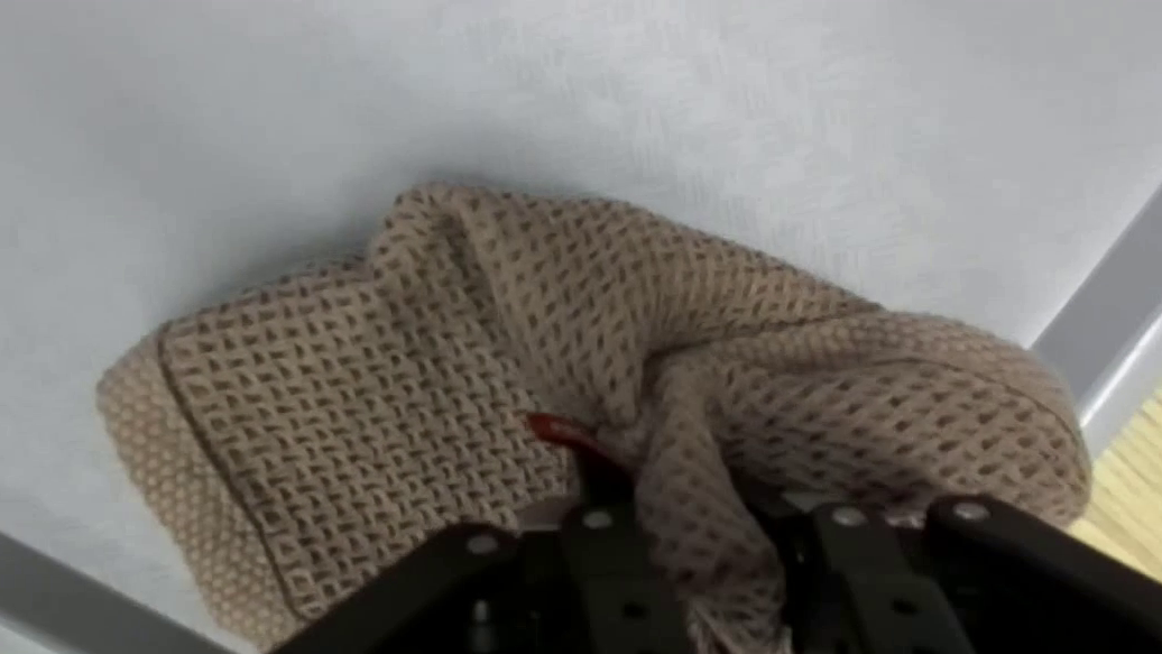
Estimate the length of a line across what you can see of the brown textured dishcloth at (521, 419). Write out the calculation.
Actual size: about 18.3 cm
Edges: (102, 414), (1075, 426)
Size in pixels = sqrt((1075 - 102)^2 + (426 - 414)^2) = 973 px
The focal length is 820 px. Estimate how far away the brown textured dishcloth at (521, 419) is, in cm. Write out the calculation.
Depth = focal length * actual size / size in pixels = 820 * 18.3 / 973 = 15.4 cm
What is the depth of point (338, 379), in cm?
16.7
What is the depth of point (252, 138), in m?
0.180
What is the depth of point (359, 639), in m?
0.099
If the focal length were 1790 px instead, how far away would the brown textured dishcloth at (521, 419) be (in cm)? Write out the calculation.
Depth = focal length * actual size / size in pixels = 1790 * 18.3 / 973 = 33.7 cm
